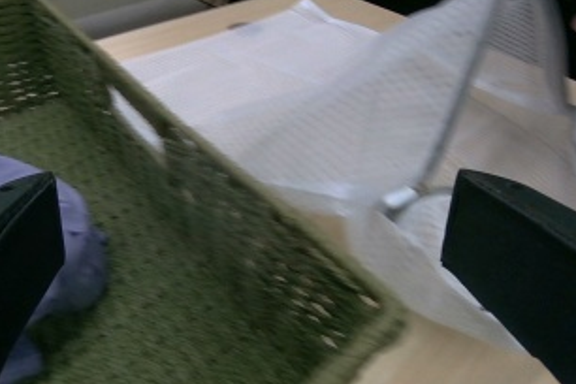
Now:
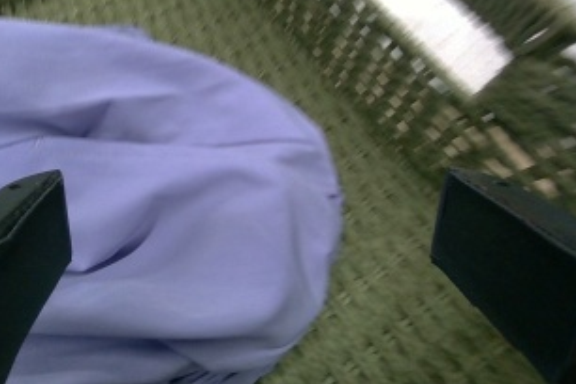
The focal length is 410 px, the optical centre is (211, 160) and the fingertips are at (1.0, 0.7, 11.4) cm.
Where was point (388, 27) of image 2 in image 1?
[131, 136]
